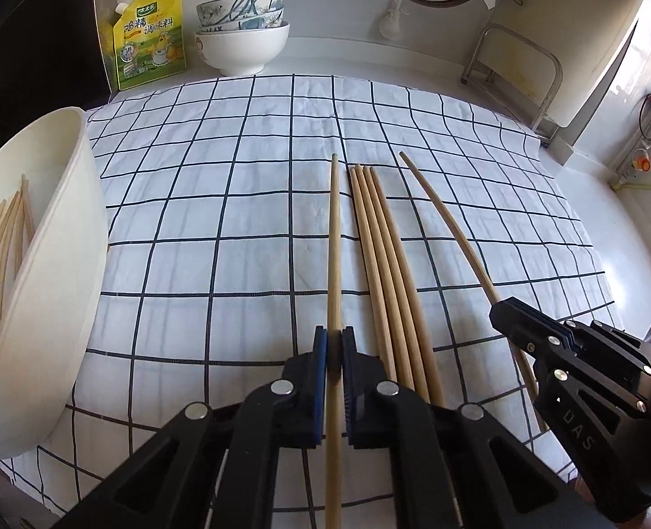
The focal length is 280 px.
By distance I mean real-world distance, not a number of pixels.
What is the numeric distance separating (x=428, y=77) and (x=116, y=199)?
51.7cm

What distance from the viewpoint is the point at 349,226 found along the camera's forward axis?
18.1 centimetres

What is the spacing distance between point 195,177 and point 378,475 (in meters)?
0.232

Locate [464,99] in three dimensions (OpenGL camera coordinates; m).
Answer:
(0.242, 0.291, -0.374)

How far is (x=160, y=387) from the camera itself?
0.114 meters

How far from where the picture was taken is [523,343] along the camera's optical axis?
0.110m

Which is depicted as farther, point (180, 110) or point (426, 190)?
point (180, 110)

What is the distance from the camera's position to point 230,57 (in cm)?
26.4

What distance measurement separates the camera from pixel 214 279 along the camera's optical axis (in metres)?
0.151

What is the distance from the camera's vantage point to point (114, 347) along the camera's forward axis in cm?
11.9

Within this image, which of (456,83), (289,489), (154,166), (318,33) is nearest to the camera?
(289,489)

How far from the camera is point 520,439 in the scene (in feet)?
0.371

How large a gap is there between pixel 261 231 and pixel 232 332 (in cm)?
6.7

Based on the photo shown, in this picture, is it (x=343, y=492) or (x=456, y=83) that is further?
(x=456, y=83)

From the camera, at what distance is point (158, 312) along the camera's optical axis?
0.136 m

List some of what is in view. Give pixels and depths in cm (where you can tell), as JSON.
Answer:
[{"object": "checked cloth", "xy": [245, 216], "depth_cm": 17.6}, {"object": "white tub", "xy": [52, 252]}]

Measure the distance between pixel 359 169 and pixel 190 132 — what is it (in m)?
0.169

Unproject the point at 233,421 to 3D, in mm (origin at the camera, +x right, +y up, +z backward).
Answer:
(-27, -46, -68)
